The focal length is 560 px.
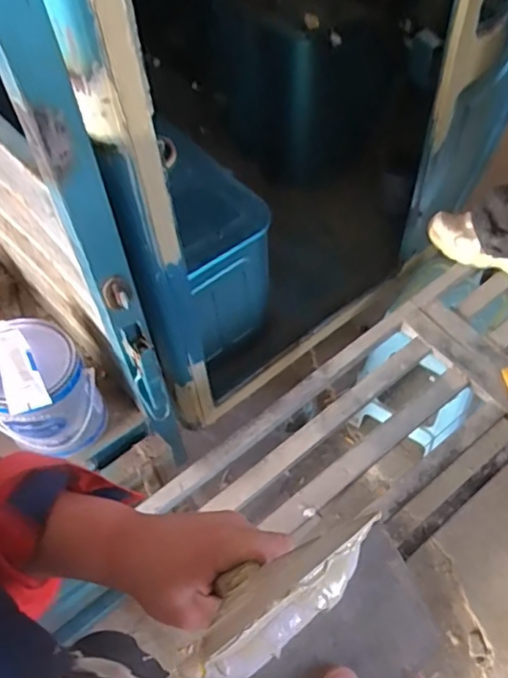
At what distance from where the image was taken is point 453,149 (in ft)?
4.589

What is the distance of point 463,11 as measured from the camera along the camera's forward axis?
3.762 feet

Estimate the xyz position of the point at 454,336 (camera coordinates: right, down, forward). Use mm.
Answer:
(420, 2, 1145)

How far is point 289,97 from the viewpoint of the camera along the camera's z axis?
1.684m

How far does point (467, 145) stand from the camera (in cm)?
143.6

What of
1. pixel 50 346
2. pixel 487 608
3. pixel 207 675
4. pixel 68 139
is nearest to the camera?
pixel 207 675

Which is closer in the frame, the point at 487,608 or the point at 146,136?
the point at 146,136

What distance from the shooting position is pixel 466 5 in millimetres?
1135

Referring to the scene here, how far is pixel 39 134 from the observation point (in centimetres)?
61.9

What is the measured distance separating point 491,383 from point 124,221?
69.2cm

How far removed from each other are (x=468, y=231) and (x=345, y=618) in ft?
3.701

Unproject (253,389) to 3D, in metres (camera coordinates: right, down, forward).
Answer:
(0.006, 0.139, 1.400)

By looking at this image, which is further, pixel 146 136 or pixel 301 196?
pixel 301 196

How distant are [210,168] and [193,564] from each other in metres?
1.198

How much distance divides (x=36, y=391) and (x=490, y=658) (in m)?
1.368

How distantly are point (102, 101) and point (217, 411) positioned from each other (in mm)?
746

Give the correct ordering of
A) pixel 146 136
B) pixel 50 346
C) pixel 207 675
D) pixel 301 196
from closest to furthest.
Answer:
pixel 207 675
pixel 146 136
pixel 50 346
pixel 301 196

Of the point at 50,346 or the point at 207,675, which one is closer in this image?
the point at 207,675

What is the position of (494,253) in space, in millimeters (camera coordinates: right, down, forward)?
(505, -165, 1180)

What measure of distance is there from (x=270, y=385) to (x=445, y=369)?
479 millimetres

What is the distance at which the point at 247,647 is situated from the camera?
0.213m

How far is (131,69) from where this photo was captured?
742 millimetres

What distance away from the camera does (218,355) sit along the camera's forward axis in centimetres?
137.8
